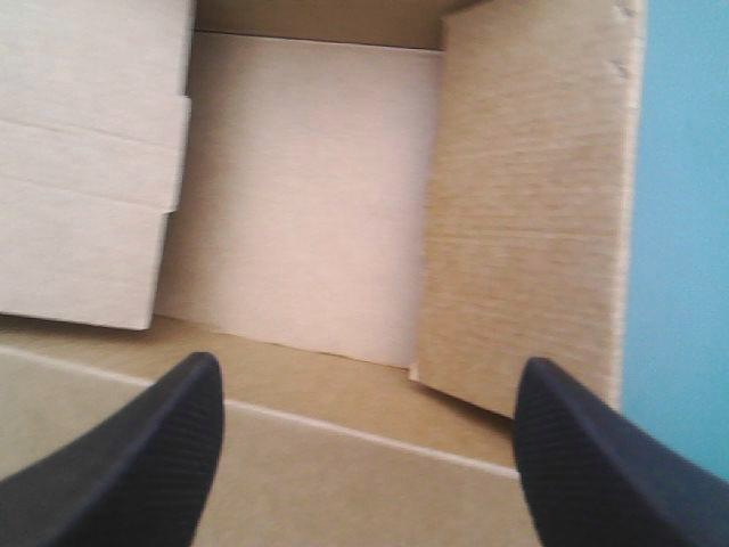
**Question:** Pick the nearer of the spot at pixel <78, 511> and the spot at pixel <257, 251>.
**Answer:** The nearer to the camera, of the spot at pixel <78, 511> and the spot at pixel <257, 251>, is the spot at pixel <78, 511>.

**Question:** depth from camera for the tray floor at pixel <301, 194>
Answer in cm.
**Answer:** The range from the camera to the tray floor at pixel <301, 194> is 33 centimetres.

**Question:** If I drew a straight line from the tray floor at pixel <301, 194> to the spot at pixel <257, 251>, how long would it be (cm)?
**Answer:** Taking depth into account, the tray floor at pixel <301, 194> and the spot at pixel <257, 251> are 4 centimetres apart.

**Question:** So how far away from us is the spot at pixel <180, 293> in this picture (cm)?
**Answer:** The distance from the camera to the spot at pixel <180, 293> is 34 centimetres.

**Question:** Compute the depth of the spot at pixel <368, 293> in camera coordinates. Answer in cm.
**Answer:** From the viewpoint of this photo, the spot at pixel <368, 293> is 31 centimetres away.

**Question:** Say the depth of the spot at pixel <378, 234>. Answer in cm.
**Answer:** The distance from the camera to the spot at pixel <378, 234> comes out to 32 centimetres.

